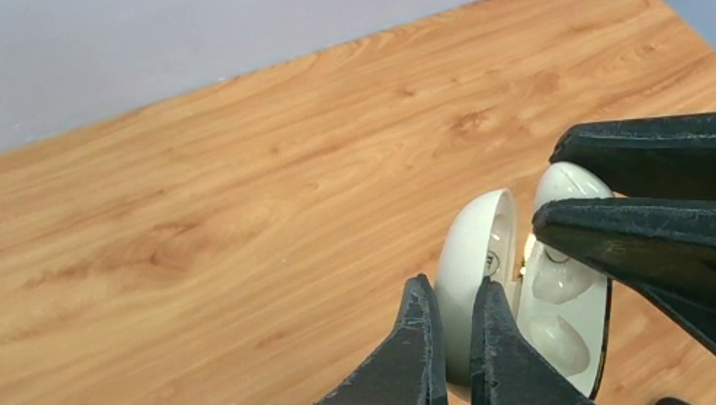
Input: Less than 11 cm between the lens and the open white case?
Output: No
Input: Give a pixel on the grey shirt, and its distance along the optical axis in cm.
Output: Not found
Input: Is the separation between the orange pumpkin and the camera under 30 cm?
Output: Can't see any orange pumpkin
